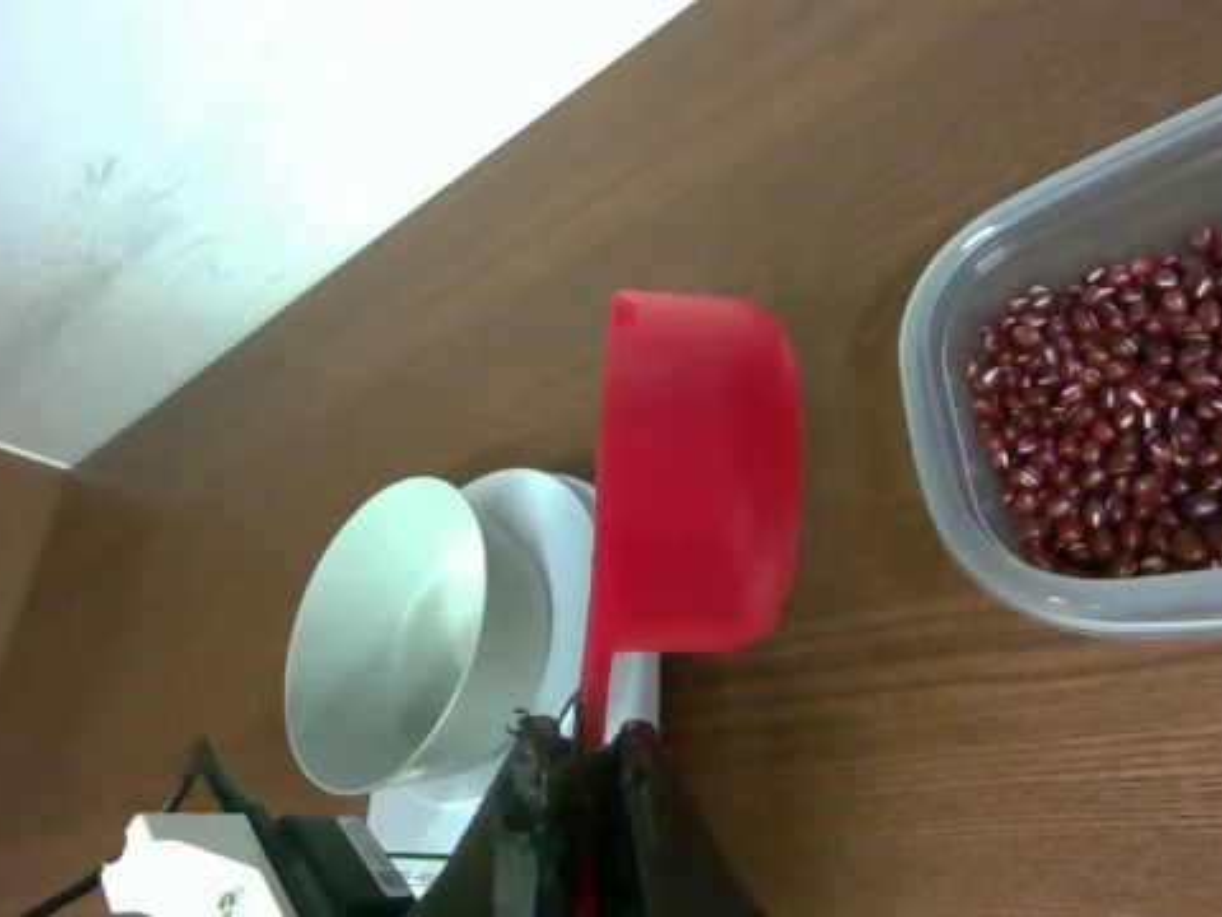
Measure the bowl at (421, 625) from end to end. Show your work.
Actual size ≈ 11.2 cm
Opposite edges: (344, 792), (480, 521)
Apparent size = √((480 - 344)² + (792 - 521)²) = 303 px
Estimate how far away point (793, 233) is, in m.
0.371
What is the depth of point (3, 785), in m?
0.746
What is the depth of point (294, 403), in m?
0.649
